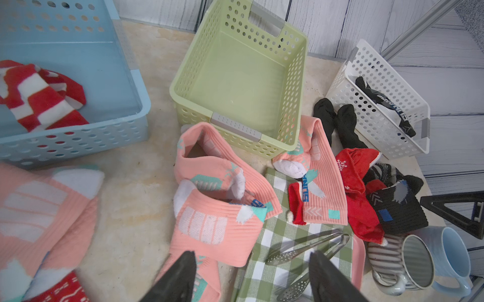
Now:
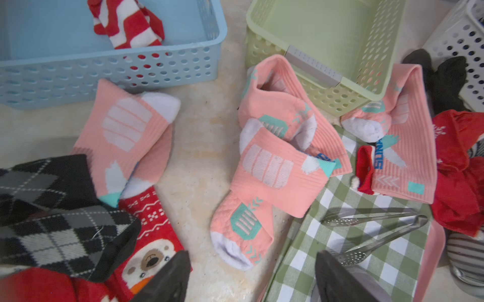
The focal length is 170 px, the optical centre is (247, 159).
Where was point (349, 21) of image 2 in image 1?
[269, 77]
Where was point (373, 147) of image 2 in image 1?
[300, 183]
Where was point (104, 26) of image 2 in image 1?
[3, 97]
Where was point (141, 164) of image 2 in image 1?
[54, 252]
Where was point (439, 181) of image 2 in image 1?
[349, 205]
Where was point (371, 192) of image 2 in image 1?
[304, 223]
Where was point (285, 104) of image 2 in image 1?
[214, 165]
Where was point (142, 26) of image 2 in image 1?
[52, 100]
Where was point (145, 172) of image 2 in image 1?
[61, 258]
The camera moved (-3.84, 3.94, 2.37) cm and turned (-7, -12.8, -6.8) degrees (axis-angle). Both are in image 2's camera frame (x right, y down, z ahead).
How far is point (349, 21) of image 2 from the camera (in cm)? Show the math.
Match in image 1: (269, 77)
Lens distortion: small, but non-square pixels can throw off triangulation
Estimated depth ≈ 34.5 cm
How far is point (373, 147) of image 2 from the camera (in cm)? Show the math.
Match in image 1: (300, 183)
Lens distortion: small
With the camera's turn undone = (300, 183) rotated by (7, 12.8, 6.8) degrees = (342, 172)
Shift in x = 342 - 373 = -31 px
Pixels from centre = 342 - 247 = 95 px
Depth = (focal length * move right - pixels from centre * move ahead) / shift = (170 * (-3.84) - 95 * 2.37) / (-31) = (-652.8 - 225.15) / (-31) = -877.95 / (-31) = 28.3 cm
